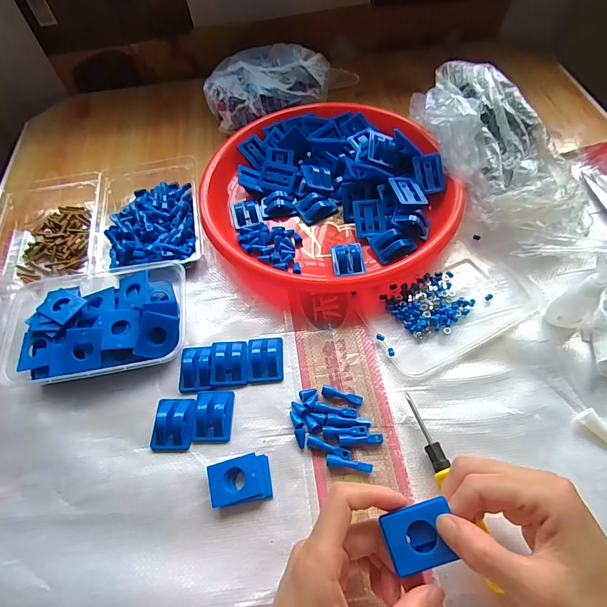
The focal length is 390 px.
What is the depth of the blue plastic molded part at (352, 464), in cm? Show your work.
Edges: (325, 461), (372, 466)
True size ≈ 3.9 cm
Apparent size = √((372 - 325)² + (466 - 461)²) = 47 px
Distance from the camera = focal length · true size / apparent size = 390 · 3.9 / 47 = 32.4 cm
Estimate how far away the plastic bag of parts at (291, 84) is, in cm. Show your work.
Edges: (219, 125), (359, 76)
True size ≈ 21.7 cm
Apparent size = √((359 - 219)² + (125 - 76)²) = 148 px
Distance from the camera = focal length · true size / apparent size = 390 · 21.7 / 148 = 57.2 cm
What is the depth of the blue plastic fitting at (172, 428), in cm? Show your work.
Edges: (172, 398), (172, 452)
True size ≈ 4.7 cm
Apparent size = 452 - 398 = 54 px
Distance from the camera = focal length · true size / apparent size = 390 · 4.7 / 54 = 33.9 cm
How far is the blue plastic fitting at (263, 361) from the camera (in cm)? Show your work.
Edges: (266, 338), (266, 383)
True size ≈ 4.4 cm
Apparent size = 383 - 338 = 45 px
Distance from the camera = focal length · true size / apparent size = 390 · 4.4 / 45 = 38.1 cm
